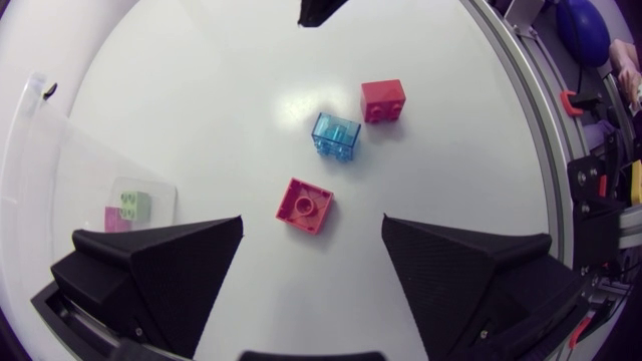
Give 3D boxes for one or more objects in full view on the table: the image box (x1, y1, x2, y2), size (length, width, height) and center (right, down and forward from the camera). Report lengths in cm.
- translucent blue toy block: [312, 112, 361, 162], [3.1, 2.5, 3.1], [1.2, -3.0, 17.1] cm
- red toy block: [361, 79, 406, 123], [3.3, 2.4, 3.2], [4.9, -6.1, 17.2] cm
- red toy block: [276, 178, 333, 235], [3.3, 3.2, 2.3], [-1.1, 2.0, 16.8] cm

